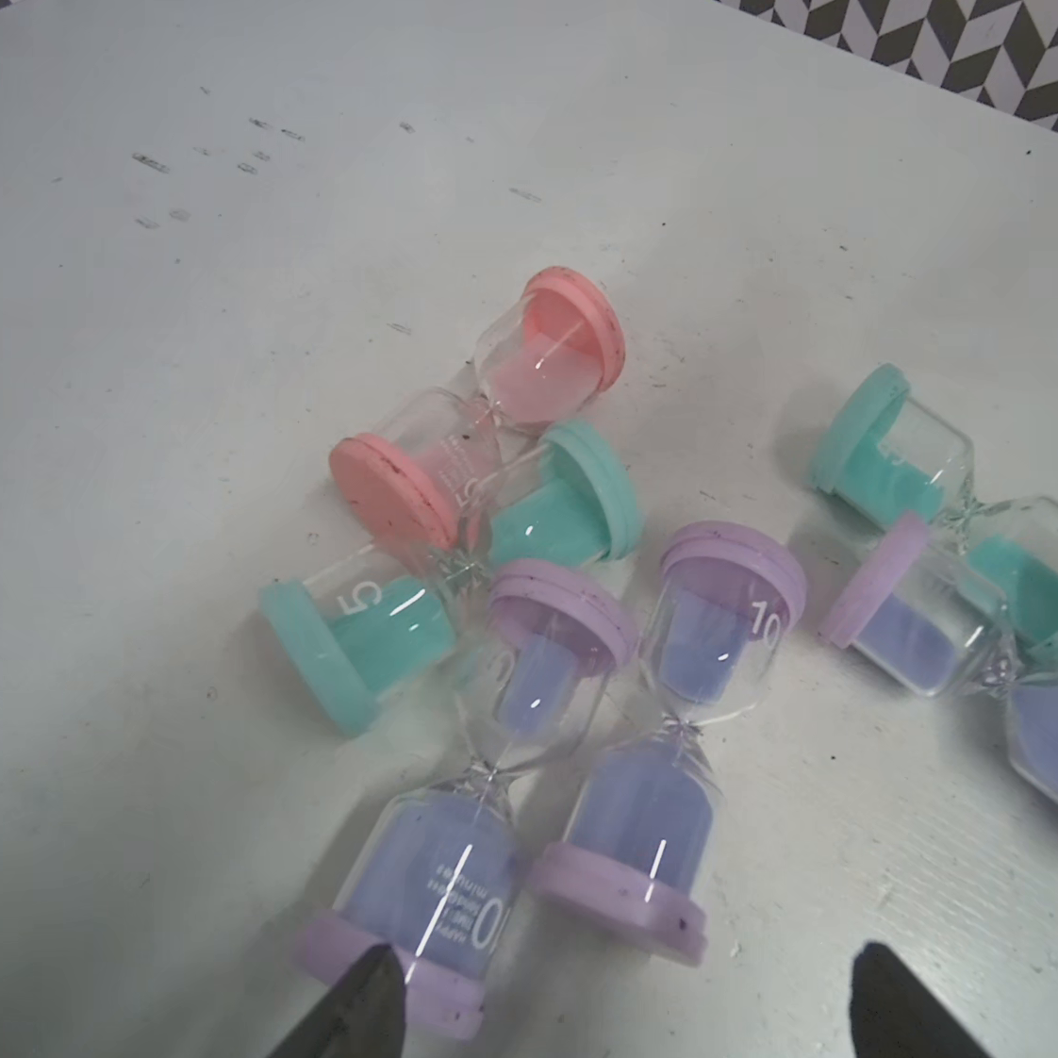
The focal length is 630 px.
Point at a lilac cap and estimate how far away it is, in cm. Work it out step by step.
Location: (586, 882)
Endpoints: (540, 858), (706, 943)
Size in pixels = √((706 - 540)² + (943 - 858)²) = 186 px
Physical size ≈ 3.9 cm
Distance = focal length · physical size / size in pixels = 630 · 3.9 / 186 = 13.2 cm
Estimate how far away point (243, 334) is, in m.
0.25
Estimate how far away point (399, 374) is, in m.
0.24
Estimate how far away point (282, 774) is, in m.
0.17
